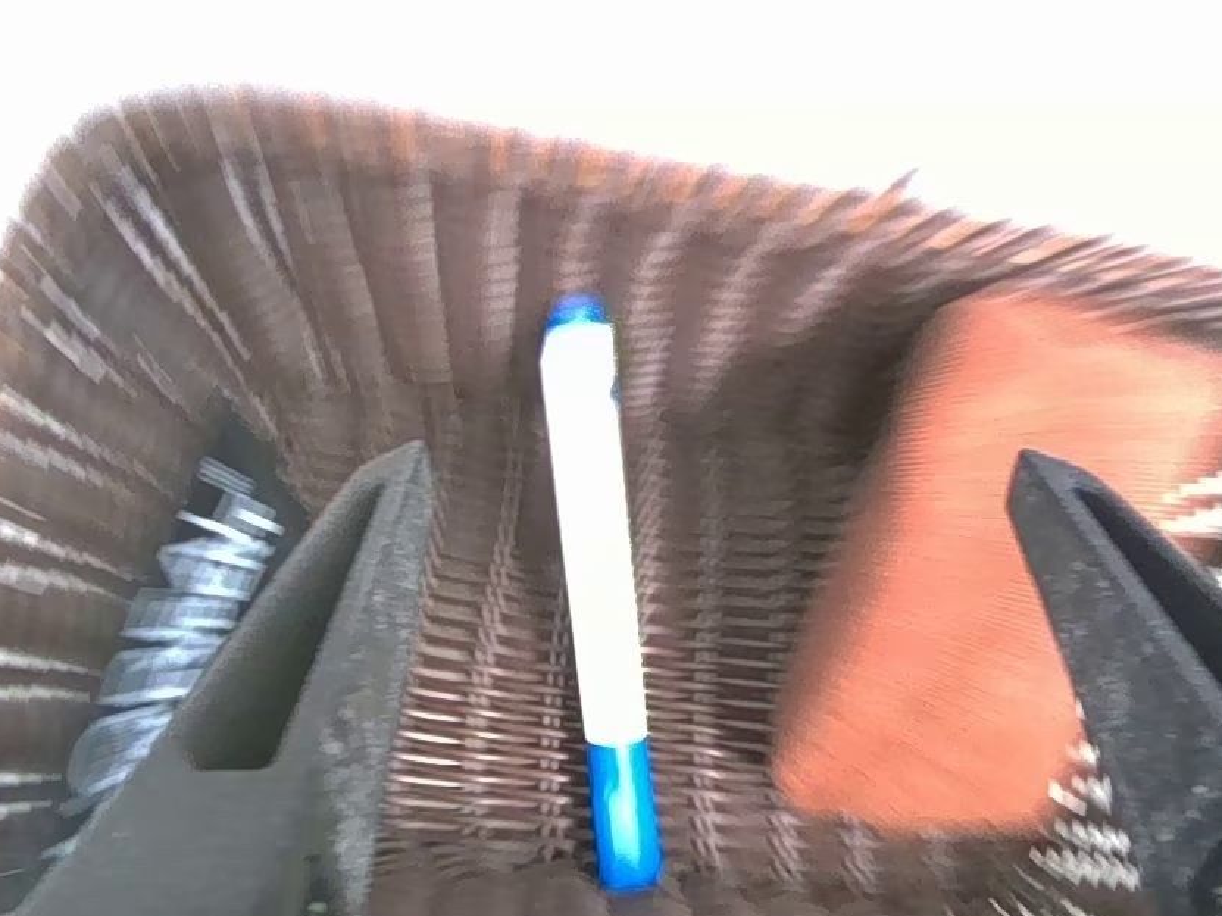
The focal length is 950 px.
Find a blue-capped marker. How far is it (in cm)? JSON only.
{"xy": [577, 343], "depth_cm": 25.0}
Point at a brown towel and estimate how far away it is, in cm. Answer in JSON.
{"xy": [930, 710], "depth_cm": 22.8}
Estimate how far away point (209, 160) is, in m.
0.22
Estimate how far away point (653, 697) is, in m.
0.28
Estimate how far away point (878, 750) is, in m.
0.24
